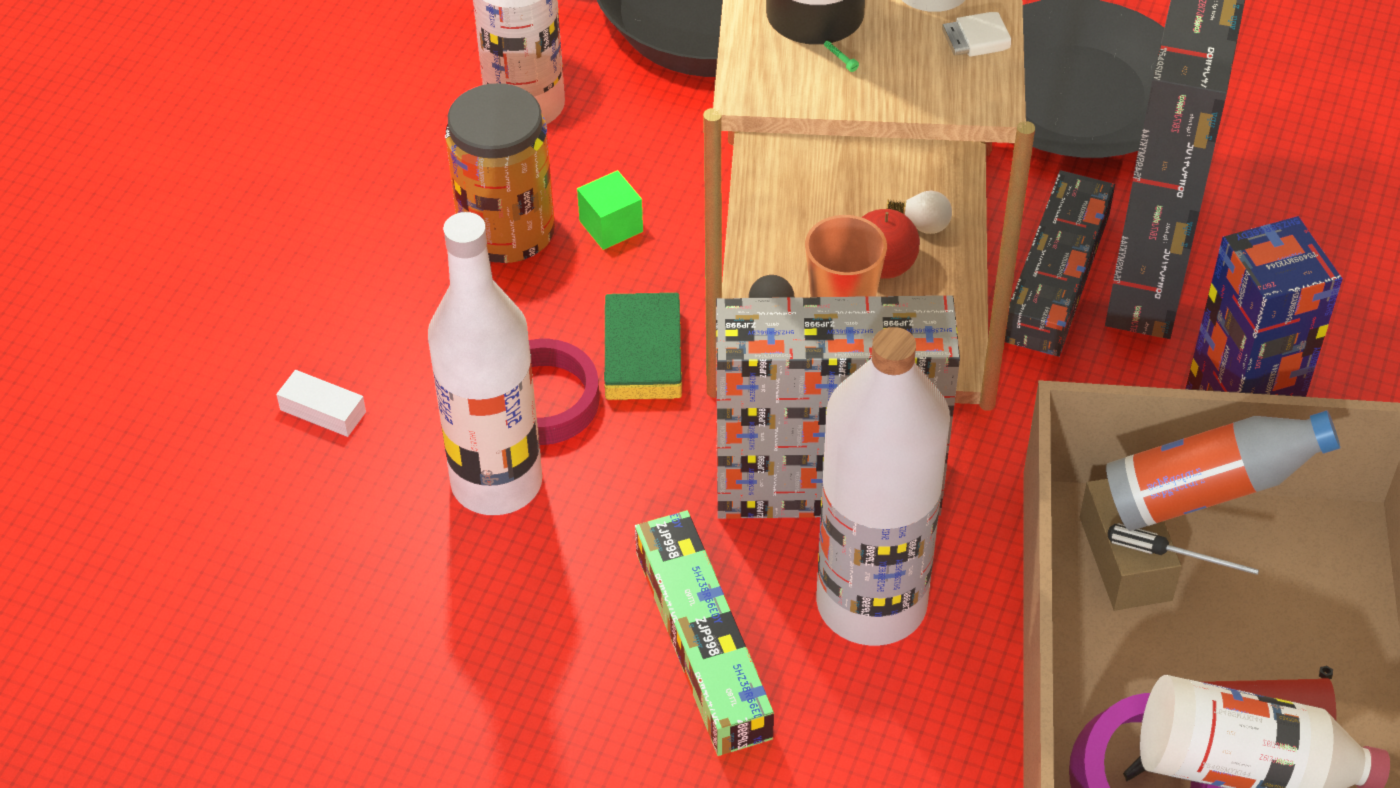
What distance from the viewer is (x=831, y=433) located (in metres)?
1.638

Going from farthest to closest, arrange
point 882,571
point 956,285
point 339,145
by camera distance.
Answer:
point 339,145 → point 956,285 → point 882,571

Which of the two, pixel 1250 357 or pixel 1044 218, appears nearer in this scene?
pixel 1250 357

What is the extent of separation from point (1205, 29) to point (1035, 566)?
1.466 ft

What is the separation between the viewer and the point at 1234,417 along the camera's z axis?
181.2 centimetres

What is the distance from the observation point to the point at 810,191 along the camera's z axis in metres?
2.088

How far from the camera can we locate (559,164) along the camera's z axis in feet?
7.004

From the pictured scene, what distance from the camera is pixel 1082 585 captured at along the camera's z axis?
183.0 cm

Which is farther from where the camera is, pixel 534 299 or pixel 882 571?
pixel 534 299

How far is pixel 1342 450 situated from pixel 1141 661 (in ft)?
0.781

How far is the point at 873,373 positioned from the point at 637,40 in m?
0.681

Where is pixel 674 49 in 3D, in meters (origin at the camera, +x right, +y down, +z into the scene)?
(-0.025, -0.332, 2.226)

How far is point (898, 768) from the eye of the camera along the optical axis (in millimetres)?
1731

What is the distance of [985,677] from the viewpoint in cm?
178.1

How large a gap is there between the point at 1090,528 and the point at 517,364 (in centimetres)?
47.6

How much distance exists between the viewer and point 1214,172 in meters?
2.121

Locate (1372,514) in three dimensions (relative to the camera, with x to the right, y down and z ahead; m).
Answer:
(0.545, 0.098, 1.872)
